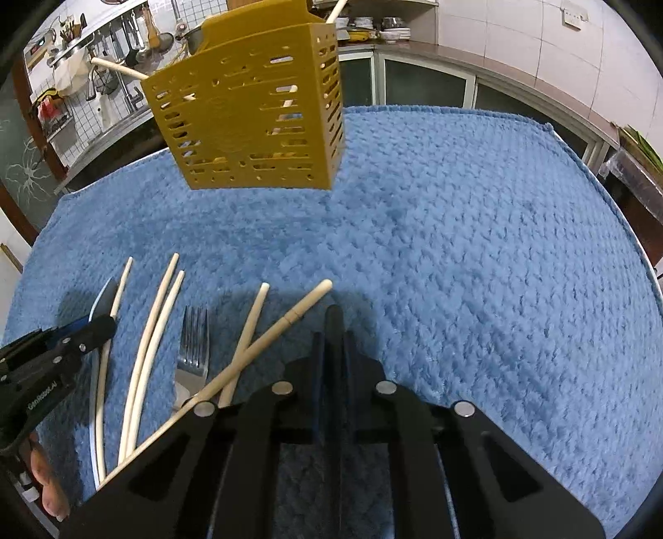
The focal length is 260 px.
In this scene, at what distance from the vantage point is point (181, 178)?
9.63 inches

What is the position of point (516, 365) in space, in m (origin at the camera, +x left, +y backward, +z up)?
(-0.102, -0.108, -0.051)

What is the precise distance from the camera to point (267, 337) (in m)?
0.130

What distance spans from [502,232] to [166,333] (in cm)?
24.5

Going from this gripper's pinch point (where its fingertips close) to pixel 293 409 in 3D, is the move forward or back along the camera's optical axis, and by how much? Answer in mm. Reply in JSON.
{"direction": "back", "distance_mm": 62}

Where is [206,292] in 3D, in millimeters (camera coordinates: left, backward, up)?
(83, -153, -13)

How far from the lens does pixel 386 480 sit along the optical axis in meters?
0.087

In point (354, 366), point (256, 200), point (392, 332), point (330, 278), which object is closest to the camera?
point (354, 366)

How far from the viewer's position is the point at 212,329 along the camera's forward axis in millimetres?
138

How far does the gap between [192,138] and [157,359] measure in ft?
0.574

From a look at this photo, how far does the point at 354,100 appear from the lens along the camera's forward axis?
1.067m

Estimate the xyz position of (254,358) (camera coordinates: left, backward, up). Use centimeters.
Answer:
(4.1, -12.6, -4.6)

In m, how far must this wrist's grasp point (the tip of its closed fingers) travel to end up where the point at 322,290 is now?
0.031

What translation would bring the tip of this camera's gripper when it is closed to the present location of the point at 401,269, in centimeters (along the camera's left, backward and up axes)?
(-4.0, -2.0, 3.8)

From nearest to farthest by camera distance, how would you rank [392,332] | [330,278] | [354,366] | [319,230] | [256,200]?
[354,366] → [392,332] → [330,278] → [319,230] → [256,200]

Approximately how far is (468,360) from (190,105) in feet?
0.833

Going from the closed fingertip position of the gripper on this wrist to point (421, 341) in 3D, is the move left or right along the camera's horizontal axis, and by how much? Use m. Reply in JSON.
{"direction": "right", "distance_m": 0.045}

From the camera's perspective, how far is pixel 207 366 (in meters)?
0.125

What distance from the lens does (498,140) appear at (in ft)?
0.777

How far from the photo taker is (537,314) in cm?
12.1

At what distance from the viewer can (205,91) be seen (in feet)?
0.436

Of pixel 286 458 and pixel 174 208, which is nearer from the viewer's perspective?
pixel 286 458

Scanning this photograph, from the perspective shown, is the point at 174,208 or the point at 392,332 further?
the point at 174,208

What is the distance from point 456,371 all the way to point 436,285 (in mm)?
52

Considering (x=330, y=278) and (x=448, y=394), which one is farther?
(x=330, y=278)

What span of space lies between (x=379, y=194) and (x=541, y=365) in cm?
16.5

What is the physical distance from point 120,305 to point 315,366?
179 millimetres
